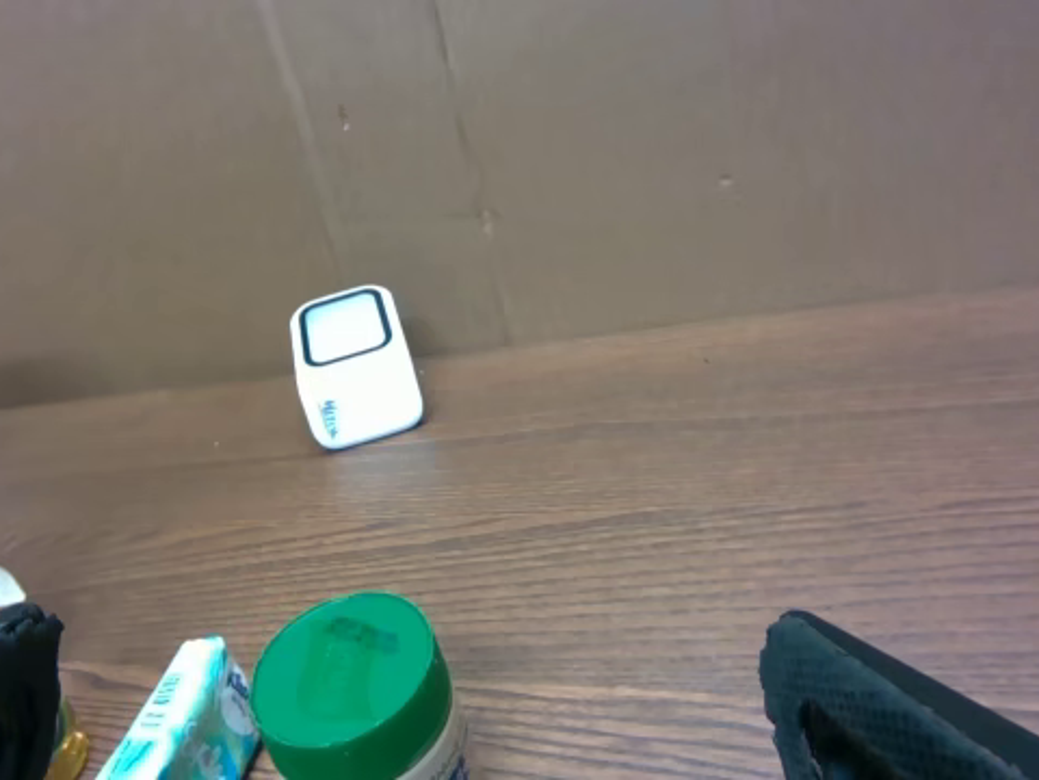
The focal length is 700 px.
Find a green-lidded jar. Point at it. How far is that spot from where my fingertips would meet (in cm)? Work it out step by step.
Where the fingertips would meet: pixel (427, 645), depth ≈ 9.5 cm
Green-lidded jar: pixel (356, 707), depth ≈ 21.9 cm
Ahead = object depth - fingertip depth = 21.9 - 9.5 = 12.4 cm
Right of the fingertips ≈ -2.3 cm
Down from the fingertips ≈ 6.6 cm
Distance = √(ahead² + right² + down²) = √(12.4² + (-2.3)² + 6.6²) = 14.2 cm
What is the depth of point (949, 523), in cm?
33.3
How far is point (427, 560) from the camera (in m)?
0.408
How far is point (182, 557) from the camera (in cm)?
47.2
